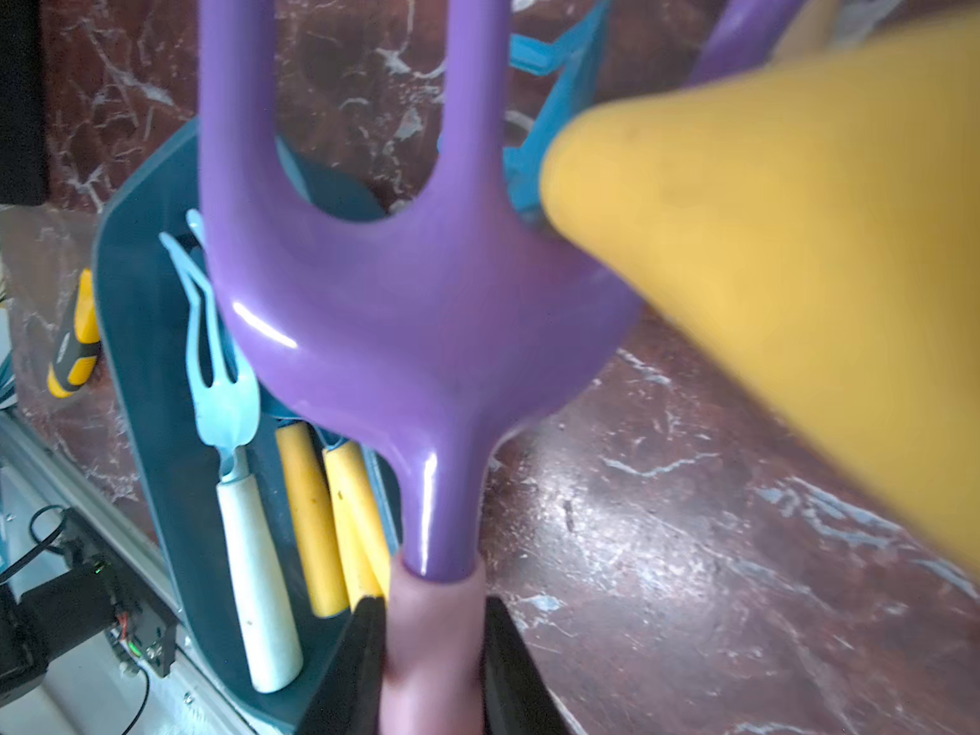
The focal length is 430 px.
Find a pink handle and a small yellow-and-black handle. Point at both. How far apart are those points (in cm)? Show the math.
Pink handle: at (431, 702), depth ~ 7.0 cm
Small yellow-and-black handle: at (76, 355), depth ~ 36.0 cm
Offset in the image plane ~ 30.2 cm
Depth offset = 36.0 - 7.0 = 29.0 cm
Straight-line distance = sqrt(offset in the image plane**2 + depth offset**2) = sqrt(30.2**2 + 29.0**2) = 41.9 cm
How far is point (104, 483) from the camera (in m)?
0.420
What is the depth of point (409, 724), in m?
0.070
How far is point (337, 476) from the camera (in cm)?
20.1
